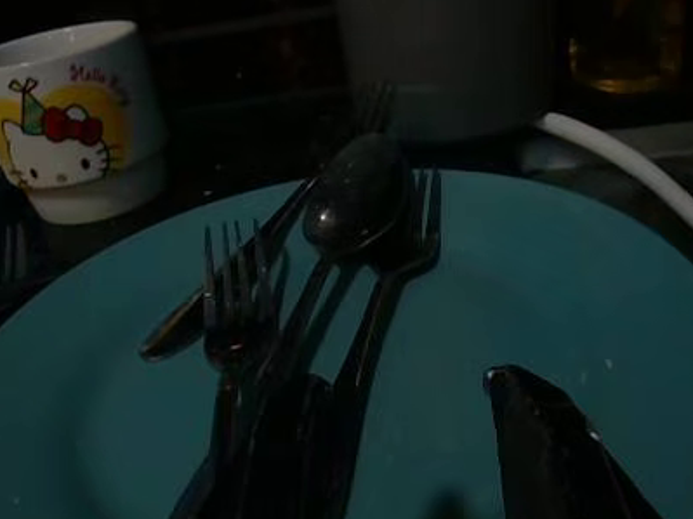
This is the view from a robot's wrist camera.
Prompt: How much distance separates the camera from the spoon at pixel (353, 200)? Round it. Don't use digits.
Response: Twenty-six centimetres.

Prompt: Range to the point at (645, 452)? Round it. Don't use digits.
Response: Fifteen centimetres.

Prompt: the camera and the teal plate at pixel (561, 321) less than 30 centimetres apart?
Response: Yes.

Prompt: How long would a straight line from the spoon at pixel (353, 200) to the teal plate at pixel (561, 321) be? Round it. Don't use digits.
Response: Nine centimetres.

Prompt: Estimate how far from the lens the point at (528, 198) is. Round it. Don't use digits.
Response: Twenty-six centimetres.

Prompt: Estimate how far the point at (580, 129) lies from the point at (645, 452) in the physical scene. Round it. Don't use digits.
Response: Twenty-five centimetres.

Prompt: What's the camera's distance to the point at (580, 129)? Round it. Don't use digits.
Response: Thirty-seven centimetres.

